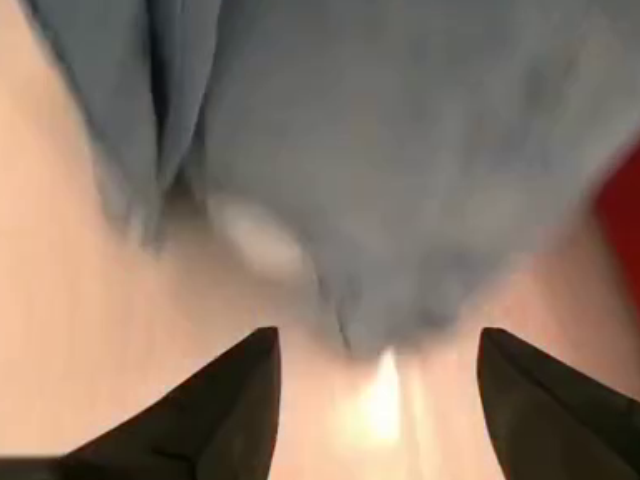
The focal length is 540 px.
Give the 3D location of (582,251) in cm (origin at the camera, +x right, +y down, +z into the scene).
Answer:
(21.1, 0.9, 42.8)

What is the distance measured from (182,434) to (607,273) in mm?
435

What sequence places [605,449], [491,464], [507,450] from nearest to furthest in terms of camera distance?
[605,449] < [507,450] < [491,464]

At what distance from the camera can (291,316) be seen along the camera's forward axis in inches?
15.04

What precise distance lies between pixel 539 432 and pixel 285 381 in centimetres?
30.3

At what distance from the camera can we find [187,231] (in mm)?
392

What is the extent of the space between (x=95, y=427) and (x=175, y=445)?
0.32 metres

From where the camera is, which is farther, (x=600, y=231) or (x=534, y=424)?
(x=600, y=231)

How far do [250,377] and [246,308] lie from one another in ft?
0.99

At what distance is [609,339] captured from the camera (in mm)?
402

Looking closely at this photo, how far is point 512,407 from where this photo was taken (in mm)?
87

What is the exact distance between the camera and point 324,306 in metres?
0.39

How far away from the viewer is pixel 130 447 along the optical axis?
0.06m

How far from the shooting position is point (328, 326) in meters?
0.39

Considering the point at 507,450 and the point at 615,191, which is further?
the point at 615,191

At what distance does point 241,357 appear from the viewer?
87 millimetres

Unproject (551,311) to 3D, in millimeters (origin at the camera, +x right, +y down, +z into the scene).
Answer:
(177, 55, 407)
